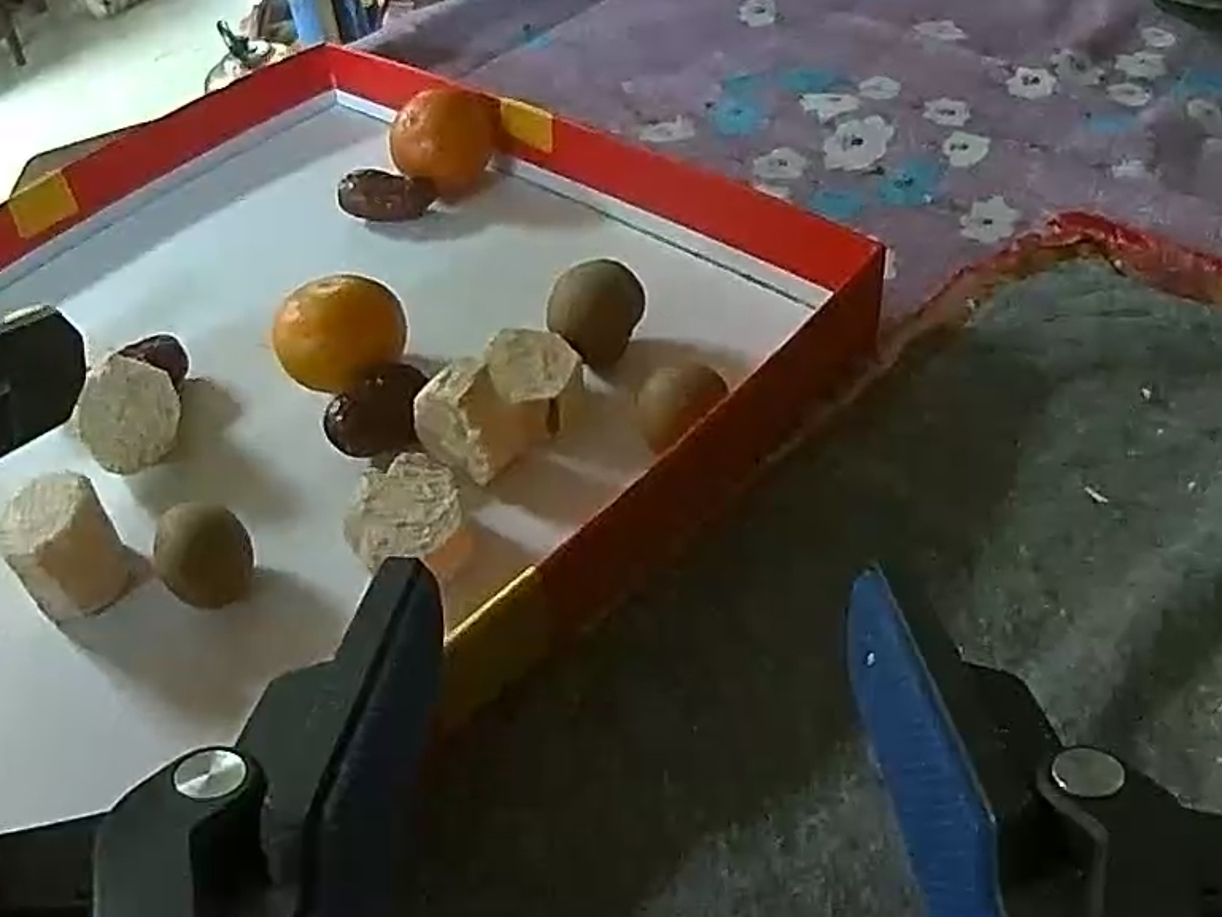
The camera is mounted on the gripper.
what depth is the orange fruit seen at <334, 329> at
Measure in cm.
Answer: Roughly 23 cm.
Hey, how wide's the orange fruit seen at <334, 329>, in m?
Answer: About 0.03 m, judging by the image.
